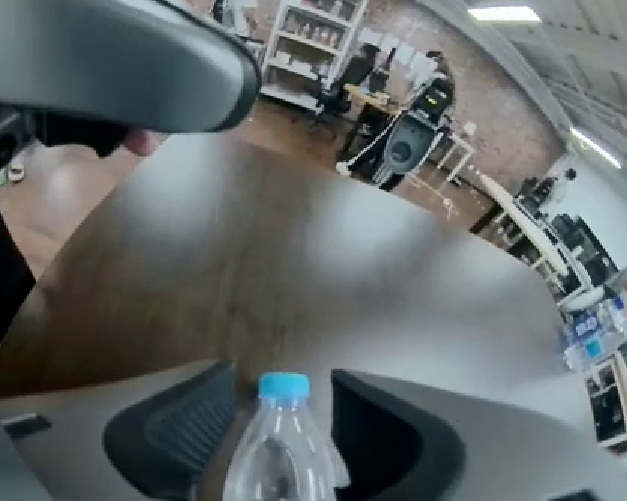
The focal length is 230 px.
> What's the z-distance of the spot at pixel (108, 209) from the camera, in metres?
0.188 metres
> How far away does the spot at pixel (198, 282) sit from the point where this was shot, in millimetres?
188 millimetres
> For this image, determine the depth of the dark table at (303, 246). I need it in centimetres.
26.9 centimetres
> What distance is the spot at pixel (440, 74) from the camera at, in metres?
1.398 metres
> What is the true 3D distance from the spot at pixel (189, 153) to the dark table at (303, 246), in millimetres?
232 millimetres
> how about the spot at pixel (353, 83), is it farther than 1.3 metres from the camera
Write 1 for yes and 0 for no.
1
